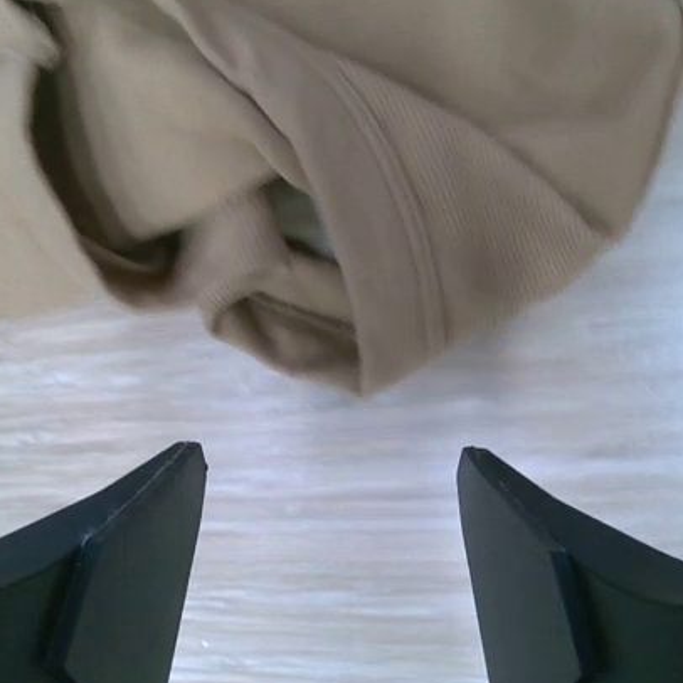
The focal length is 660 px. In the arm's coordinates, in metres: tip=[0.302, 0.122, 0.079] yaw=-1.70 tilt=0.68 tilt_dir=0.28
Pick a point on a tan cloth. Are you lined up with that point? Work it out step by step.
Tan cloth: pixel (468, 127)
Going straight down, the gripper lands at: (395, 388)
Gap right in the image ≈ 0.021 m
Gap up in the image ≈ 0.075 m
Image right, in the arm's axes = (cos(yaw), sin(yaw)) = (cos(-1.70), sin(-1.70)) = (-0.129, -0.992)
Image up, in the arm's axes = (-sin(yaw), cos(yaw)) = (0.992, -0.129)
Move = gap right × image right + gap up × image up = 0.021 × (-0.129, -0.992) + 0.075 × (0.992, -0.129) = (0.072, -0.031) m
Goal = tip + move = (0.302, 0.122) + (0.072, -0.031) = (0.374, 0.091) m
Length of the move = √(0.072² + (-0.031)²) = 0.078 m
Lined up (within 0.02 m)? 0.078 ≥ 0.02, so no
